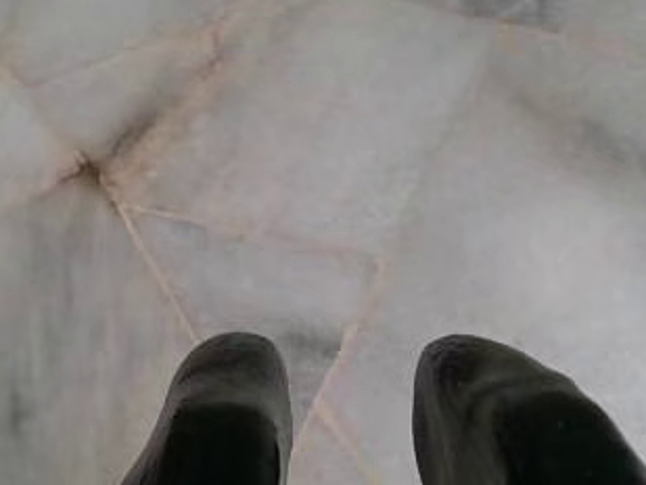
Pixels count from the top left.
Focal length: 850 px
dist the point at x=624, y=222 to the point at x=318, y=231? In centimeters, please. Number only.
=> 24.4
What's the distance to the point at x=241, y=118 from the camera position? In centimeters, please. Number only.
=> 74.3
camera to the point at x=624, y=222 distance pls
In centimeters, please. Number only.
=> 70.6
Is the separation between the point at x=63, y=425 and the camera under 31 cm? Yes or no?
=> No.
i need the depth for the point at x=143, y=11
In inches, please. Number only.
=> 30.6
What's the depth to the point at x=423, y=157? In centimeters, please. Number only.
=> 72.6
